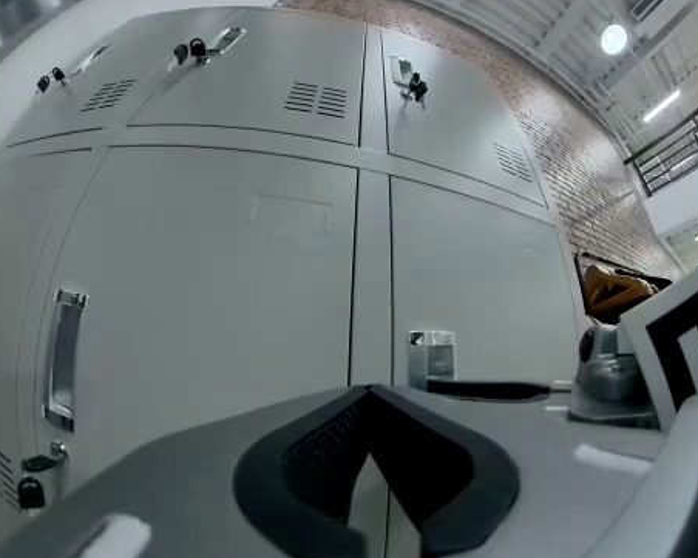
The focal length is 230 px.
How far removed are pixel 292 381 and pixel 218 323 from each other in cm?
6.2

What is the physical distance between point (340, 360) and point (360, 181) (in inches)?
6.02

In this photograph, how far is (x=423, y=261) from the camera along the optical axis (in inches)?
7.52

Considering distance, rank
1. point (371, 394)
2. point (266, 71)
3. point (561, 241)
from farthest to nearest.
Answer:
1. point (561, 241)
2. point (266, 71)
3. point (371, 394)

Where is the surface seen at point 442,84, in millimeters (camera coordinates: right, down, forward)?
(152, -328, 306)

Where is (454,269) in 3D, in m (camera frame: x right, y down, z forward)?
(0.094, -0.008, 0.196)

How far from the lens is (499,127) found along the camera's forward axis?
0.999 ft

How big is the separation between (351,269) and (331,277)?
1.7 cm

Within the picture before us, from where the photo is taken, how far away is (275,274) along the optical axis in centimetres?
16.2

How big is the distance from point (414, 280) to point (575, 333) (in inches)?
9.31

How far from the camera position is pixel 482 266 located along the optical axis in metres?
0.20

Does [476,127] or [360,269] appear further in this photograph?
[476,127]

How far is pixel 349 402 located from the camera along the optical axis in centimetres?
9.0

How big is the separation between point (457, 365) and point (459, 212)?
5.85 inches

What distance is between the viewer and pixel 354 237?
0.605ft

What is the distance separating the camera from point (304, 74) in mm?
237

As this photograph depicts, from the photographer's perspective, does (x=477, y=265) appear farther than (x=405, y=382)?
Yes

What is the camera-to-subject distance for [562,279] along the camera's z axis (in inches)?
9.13

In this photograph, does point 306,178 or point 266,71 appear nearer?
point 306,178

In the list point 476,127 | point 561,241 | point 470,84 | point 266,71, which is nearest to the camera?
point 266,71

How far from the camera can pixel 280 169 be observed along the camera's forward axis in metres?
0.19

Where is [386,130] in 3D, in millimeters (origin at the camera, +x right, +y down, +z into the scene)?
(41, -166, 233)

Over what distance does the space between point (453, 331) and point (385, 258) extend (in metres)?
0.08
